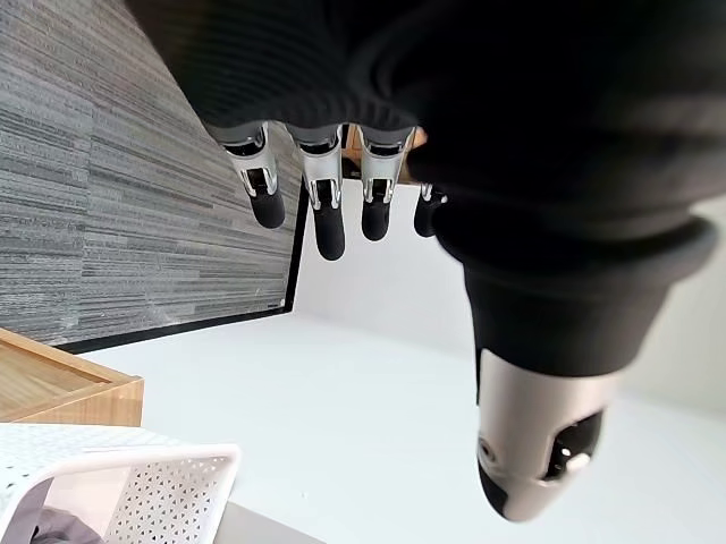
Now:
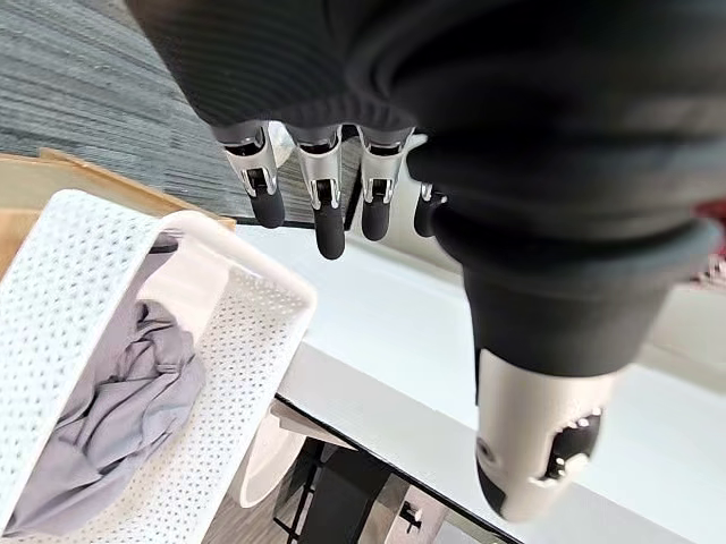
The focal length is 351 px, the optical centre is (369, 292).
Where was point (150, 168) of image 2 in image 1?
[61, 301]
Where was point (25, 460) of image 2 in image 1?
out of view
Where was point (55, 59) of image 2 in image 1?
out of view
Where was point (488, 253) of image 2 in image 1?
on the gripper
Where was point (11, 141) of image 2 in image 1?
out of view
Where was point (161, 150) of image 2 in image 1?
[73, 280]
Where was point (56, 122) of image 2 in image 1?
out of view
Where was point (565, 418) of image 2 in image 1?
on the gripper
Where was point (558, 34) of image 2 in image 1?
on the gripper
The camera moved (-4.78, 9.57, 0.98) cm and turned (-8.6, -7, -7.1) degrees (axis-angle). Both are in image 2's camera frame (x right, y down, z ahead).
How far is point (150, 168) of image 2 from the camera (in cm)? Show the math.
Match in image 1: (61, 301)
Lens distortion: small
Without the rotation = (61, 301) rotated by (8.6, 7, 7.1) degrees = (130, 217)
Shift in y = 217 - 168 = 49 px
Pixels from centre = 217 - 292 = -75 px
Depth = (focal length * move down - pixels from centre * move ahead) / shift = (351 * 9.57 - (-75) * 0.98) / 49 = (3359.07 - (-73.5)) / 49 = 3432.57 / 49 = 70.1 cm
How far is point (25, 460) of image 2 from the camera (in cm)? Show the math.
Match in image 1: out of view, so can't triangulate
Depth ≈ 24.2 cm
